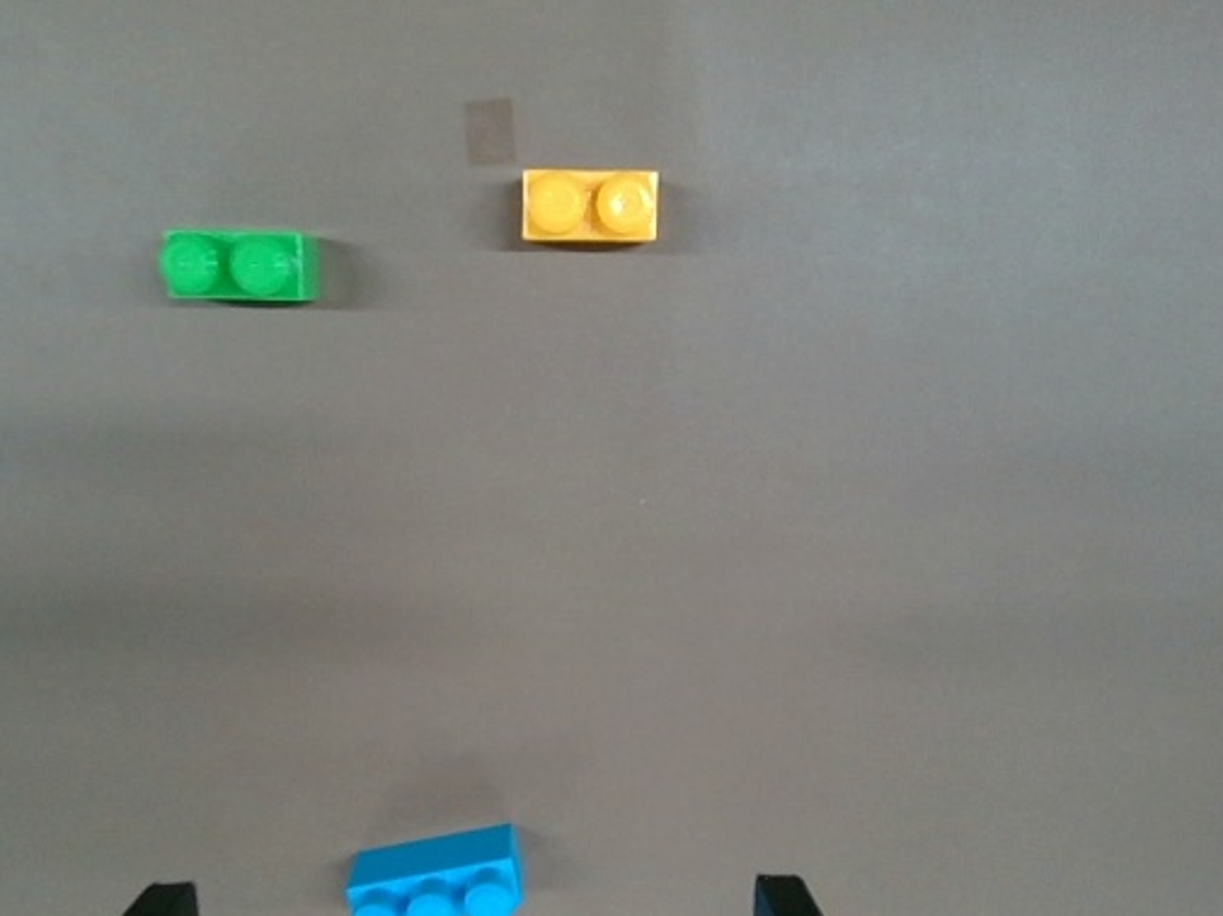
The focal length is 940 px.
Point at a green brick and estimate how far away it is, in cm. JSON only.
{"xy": [207, 265], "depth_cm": 42.4}
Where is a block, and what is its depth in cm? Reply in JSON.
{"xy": [422, 883], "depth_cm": 52.3}
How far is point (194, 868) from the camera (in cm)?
55.8
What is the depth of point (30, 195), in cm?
45.8
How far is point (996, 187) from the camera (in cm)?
47.0
